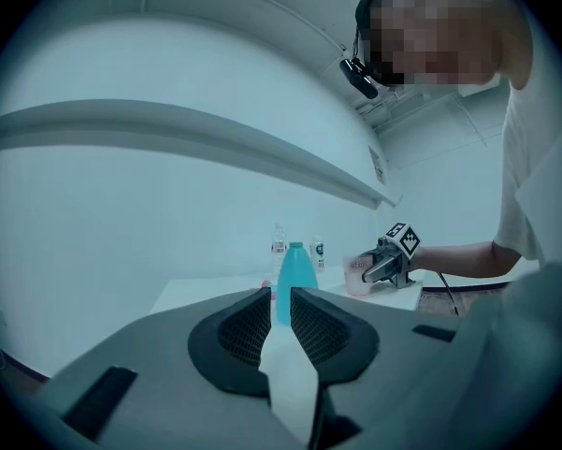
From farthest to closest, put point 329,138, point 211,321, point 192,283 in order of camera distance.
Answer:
point 329,138 → point 192,283 → point 211,321

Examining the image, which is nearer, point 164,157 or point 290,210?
point 164,157

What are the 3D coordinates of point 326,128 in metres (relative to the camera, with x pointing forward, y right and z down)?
(1.083, 0.411, -0.864)

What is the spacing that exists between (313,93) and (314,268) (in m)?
1.66

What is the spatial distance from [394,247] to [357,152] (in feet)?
4.91

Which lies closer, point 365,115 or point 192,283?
point 192,283

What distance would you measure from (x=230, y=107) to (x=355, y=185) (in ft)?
4.31

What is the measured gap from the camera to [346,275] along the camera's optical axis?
345 mm

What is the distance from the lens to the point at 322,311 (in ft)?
0.24

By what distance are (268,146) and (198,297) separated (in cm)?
83.3

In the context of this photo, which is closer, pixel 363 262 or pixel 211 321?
pixel 211 321

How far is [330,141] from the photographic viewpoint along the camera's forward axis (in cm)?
106.5

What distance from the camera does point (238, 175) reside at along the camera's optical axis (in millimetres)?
741

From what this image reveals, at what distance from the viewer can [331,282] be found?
47.8 cm

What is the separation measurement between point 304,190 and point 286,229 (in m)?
0.34

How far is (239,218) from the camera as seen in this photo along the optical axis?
2.350ft

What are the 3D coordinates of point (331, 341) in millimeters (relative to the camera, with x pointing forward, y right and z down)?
(63, 28, 65)

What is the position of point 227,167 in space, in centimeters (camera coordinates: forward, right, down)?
(70.9, -29.0, -31.0)

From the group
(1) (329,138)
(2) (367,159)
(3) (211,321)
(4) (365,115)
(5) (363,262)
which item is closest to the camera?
(3) (211,321)

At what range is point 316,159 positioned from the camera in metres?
0.93

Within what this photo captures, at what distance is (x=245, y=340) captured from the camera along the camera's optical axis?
78 mm

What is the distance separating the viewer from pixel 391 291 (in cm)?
30.5

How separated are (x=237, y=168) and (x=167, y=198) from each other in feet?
1.28
